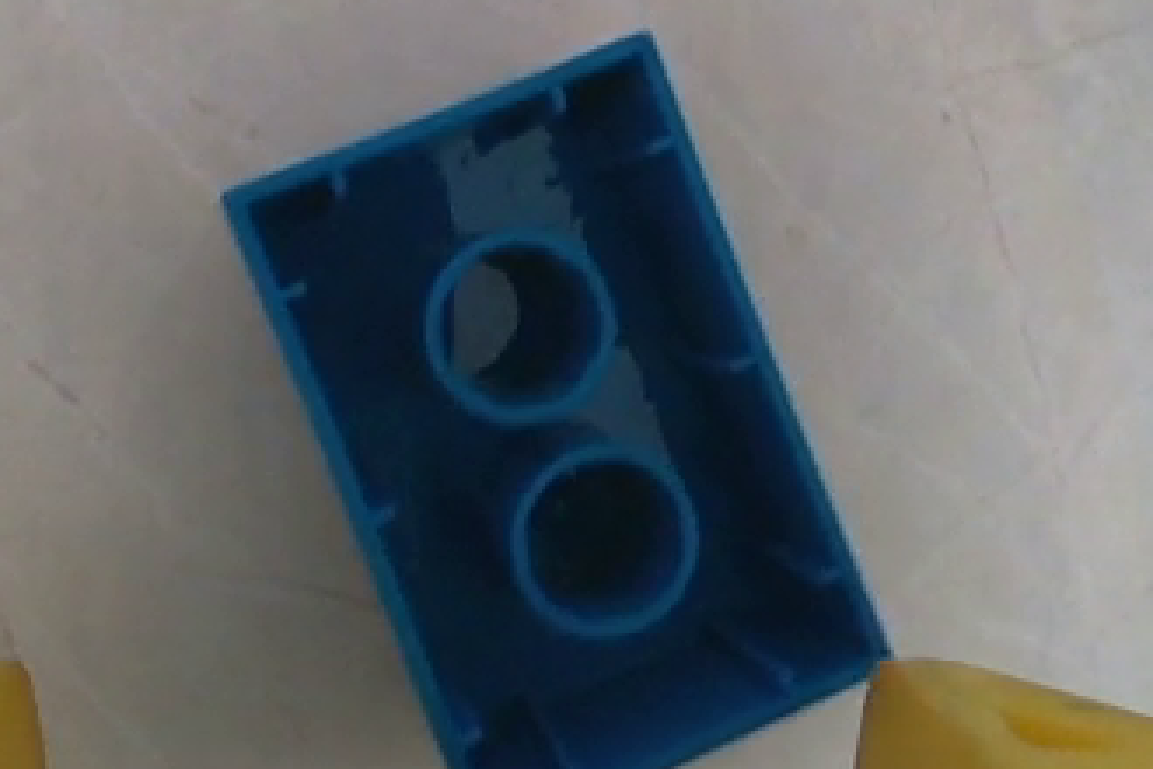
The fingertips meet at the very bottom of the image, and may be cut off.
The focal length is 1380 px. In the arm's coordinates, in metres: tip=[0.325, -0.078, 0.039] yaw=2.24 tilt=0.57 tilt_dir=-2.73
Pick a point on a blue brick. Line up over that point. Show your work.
Blue brick: pixel (504, 298)
Where the gripper would land: (452, 737)
Error right in the image ≈ 0.008 m
Error up in the image ≈ 0.031 m
Image right, in the arm's axes = (cos(yaw), sin(yaw)) = (cos(2.24), sin(2.24)) = (-0.620, 0.784)
Image up, in the arm's axes = (-sin(yaw), cos(yaw)) = (-0.784, -0.620)
Move = error right × image right + error up × image up = 0.008 × (-0.620, 0.784) + 0.031 × (-0.784, -0.620) = (-0.029, -0.013) m
Target = tip + move = (0.325, -0.078) + (-0.029, -0.013) = (0.296, -0.091) m
Distance to move = √((-0.029)² + (-0.013)²) = 0.032 m
Lined up before the move (within 0.02 m)? 0.032 ≥ 0.02, so no
